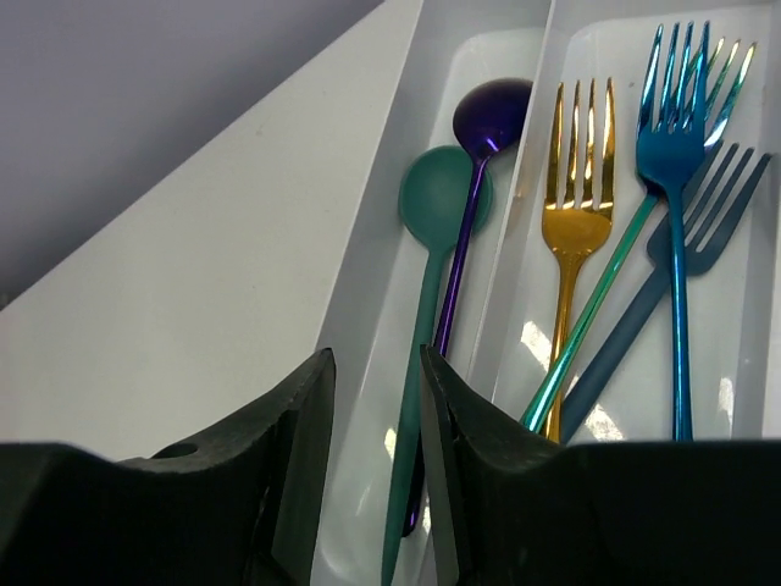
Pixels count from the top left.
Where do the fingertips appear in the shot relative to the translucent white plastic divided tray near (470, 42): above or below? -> Below.
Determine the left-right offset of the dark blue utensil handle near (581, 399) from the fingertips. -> Right by 6.9 centimeters.
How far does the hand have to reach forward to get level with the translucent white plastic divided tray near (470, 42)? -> About 17.4 centimeters.
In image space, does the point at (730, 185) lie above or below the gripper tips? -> Above.
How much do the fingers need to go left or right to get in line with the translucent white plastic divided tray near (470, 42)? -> Right by 4.5 centimeters.
